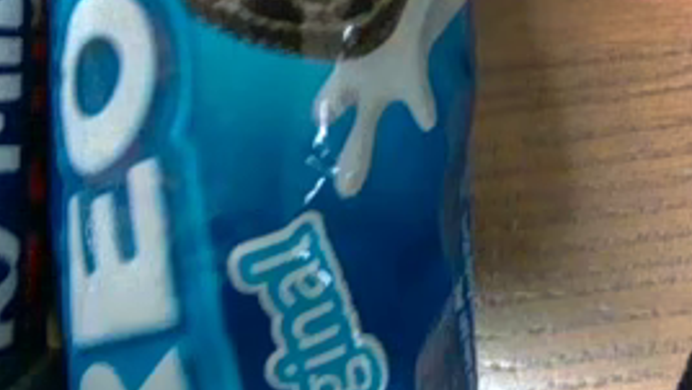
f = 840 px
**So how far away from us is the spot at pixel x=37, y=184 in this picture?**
around 91 millimeters

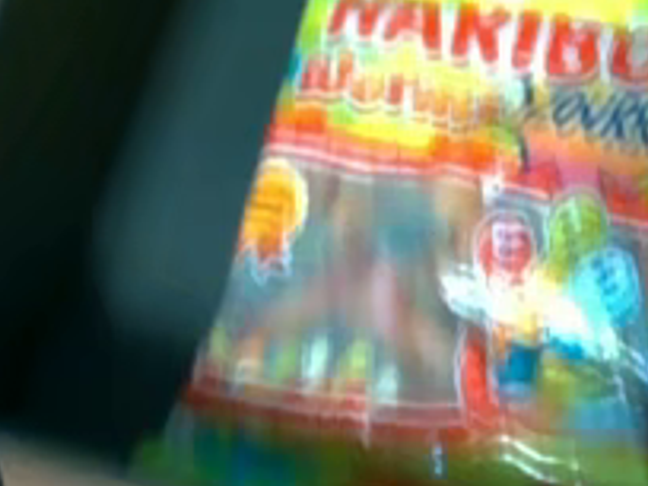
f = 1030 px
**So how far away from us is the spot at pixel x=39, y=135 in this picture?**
around 302 millimeters

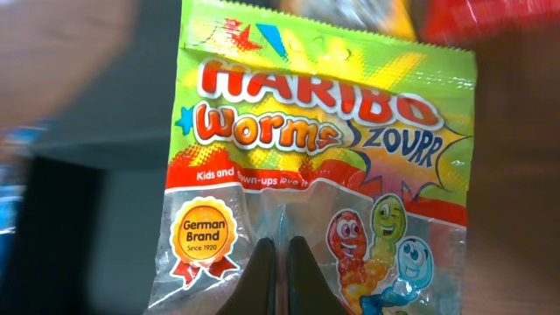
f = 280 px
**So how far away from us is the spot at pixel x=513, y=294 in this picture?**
around 168 millimeters

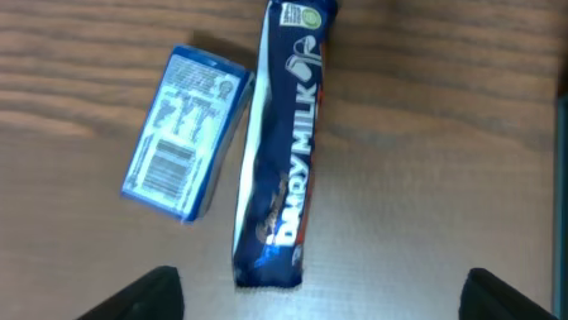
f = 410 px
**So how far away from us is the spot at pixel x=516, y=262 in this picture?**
around 194 millimeters

